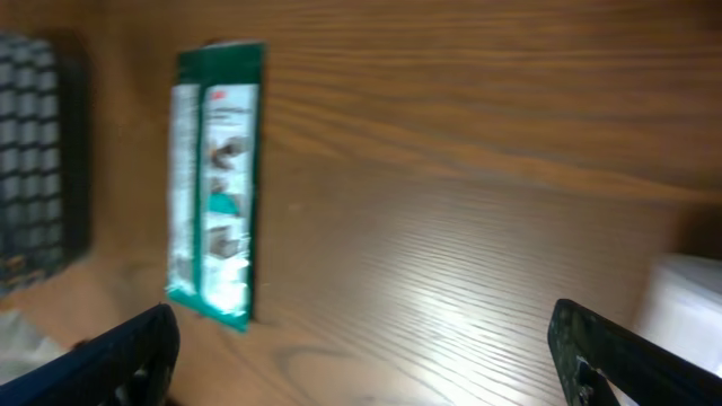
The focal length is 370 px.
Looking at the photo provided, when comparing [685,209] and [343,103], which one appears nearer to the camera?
[685,209]

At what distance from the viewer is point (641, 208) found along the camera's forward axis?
0.215 meters

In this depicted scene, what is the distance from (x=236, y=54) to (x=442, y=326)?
12.61 inches

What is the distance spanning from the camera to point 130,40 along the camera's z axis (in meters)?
0.463

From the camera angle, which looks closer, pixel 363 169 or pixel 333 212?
pixel 363 169

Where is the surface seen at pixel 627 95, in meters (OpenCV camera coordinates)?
(0.158, -0.062, 0.212)

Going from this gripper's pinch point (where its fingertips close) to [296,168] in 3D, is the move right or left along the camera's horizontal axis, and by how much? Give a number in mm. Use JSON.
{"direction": "left", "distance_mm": 58}

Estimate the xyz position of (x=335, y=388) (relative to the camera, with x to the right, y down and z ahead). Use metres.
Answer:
(-0.021, 0.181, 0.353)

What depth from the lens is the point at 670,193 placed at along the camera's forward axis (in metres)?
0.207

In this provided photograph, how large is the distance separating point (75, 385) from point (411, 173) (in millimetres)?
247

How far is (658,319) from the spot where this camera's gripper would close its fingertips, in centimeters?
17.9

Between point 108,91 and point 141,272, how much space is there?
255 mm

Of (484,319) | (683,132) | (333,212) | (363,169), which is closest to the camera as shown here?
(683,132)

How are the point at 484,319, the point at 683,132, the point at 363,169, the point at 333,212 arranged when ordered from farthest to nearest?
the point at 333,212 → the point at 363,169 → the point at 484,319 → the point at 683,132

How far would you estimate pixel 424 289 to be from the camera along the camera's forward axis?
292 millimetres

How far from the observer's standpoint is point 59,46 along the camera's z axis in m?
0.561

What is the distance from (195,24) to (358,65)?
0.217m

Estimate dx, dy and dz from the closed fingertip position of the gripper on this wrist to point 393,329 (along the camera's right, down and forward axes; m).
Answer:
(0.030, 0.075, 0.216)

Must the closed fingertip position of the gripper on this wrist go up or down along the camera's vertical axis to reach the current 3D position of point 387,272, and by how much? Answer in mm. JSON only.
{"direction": "down", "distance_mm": 25}

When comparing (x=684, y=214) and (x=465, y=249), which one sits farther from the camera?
(x=465, y=249)

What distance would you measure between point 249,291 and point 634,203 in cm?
34.5

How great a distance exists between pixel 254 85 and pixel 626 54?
0.296 metres

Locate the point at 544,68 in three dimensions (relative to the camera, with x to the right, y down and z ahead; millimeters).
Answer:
(119, -85, 232)

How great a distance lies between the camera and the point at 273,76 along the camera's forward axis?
1.144ft

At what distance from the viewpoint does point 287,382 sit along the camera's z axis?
0.387 metres

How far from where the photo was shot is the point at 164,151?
45.2 cm

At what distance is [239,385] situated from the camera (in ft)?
1.406
